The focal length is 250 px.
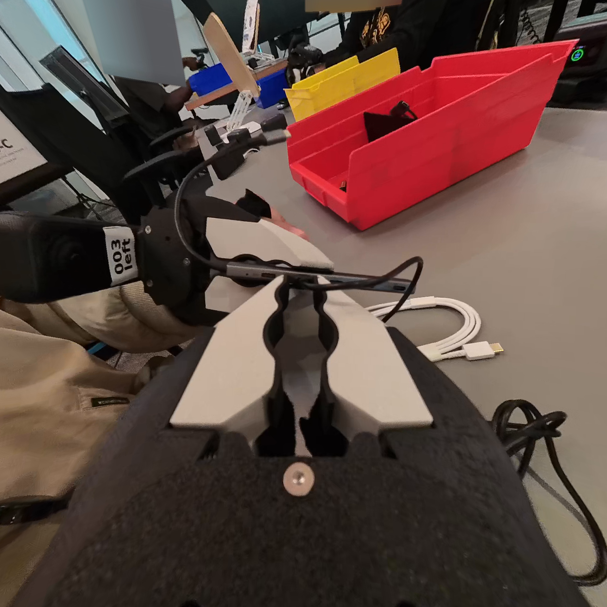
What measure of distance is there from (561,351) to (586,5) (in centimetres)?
314.2

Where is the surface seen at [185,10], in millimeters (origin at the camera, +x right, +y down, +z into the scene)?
(-1562, -3880, 3370)

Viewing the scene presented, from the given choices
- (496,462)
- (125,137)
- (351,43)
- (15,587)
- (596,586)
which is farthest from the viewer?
(125,137)

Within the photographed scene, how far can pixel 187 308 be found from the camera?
7.69 inches

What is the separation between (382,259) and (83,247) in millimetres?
262

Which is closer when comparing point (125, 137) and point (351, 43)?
point (351, 43)

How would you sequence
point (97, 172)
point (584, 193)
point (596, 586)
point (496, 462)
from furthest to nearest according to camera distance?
point (97, 172)
point (584, 193)
point (596, 586)
point (496, 462)

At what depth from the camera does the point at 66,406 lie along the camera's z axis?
0.692ft

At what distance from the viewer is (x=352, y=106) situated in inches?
16.47

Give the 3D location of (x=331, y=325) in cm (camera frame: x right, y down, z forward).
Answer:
(1.1, 0.8, 9.7)

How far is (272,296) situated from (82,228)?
123mm

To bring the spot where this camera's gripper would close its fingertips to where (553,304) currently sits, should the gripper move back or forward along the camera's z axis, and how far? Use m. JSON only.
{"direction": "forward", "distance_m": 0.048}

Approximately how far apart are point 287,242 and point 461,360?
158mm

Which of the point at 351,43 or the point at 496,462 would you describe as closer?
the point at 496,462

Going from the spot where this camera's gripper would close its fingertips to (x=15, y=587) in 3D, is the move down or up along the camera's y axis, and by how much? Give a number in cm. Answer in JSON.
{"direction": "down", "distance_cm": 20.2}

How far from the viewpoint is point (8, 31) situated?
3126 mm

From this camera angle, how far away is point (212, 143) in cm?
107.8

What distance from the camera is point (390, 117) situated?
1.219 feet

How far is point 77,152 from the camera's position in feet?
3.049

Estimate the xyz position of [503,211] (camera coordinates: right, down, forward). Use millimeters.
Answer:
(223, -103, 285)

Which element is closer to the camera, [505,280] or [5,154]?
[505,280]

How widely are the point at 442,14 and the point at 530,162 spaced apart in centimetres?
102.2

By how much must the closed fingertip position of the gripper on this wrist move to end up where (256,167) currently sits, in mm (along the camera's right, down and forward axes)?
(-124, -345, 523)

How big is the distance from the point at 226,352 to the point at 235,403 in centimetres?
2.0

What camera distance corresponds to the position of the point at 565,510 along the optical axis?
0.129 m

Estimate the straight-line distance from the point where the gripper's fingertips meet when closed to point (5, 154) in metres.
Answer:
0.551

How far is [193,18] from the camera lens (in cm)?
345.8
